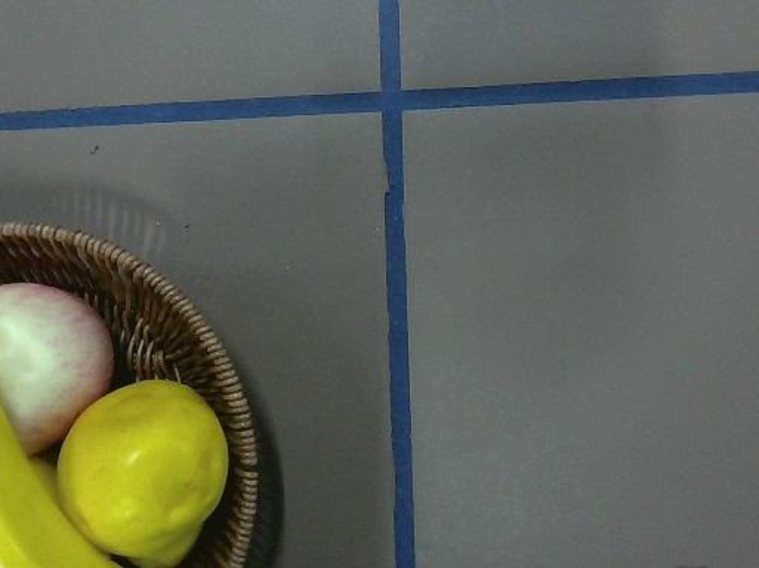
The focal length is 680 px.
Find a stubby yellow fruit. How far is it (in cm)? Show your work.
Position in the image: (141, 465)
Opposite edges: (75, 425), (213, 510)
Size in pixels = √((213 − 75)² + (510 − 425)²) = 162 px
True size ≈ 7.0 cm
Distance = focal length × true size / size in pixels = 680 × 7.0 / 162 = 29.4 cm
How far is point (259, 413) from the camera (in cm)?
35.4
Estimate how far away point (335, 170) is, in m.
0.350
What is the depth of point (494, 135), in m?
0.341
